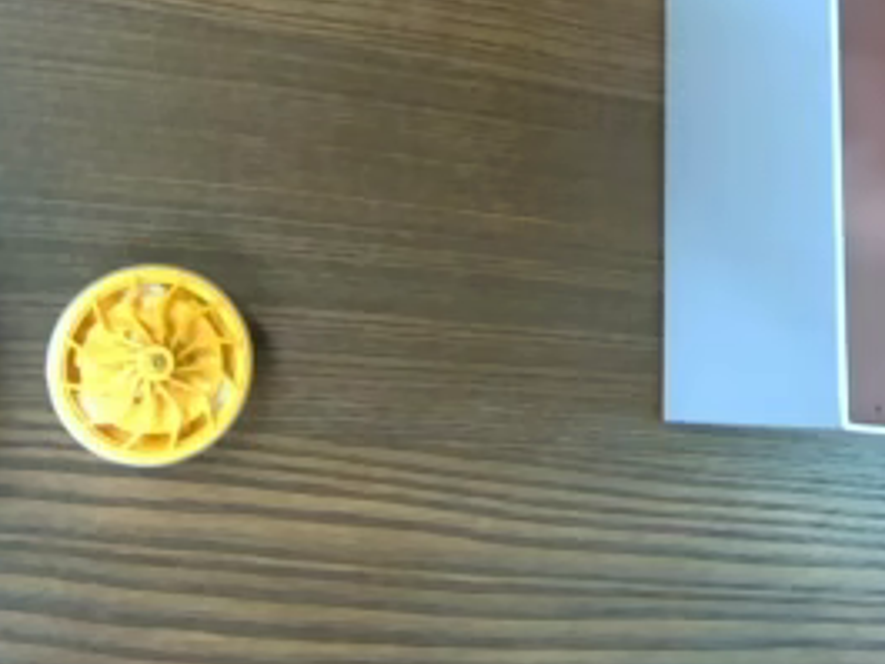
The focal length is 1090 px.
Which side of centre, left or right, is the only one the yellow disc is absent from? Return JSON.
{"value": "right"}
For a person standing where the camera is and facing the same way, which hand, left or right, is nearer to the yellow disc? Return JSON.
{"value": "left"}
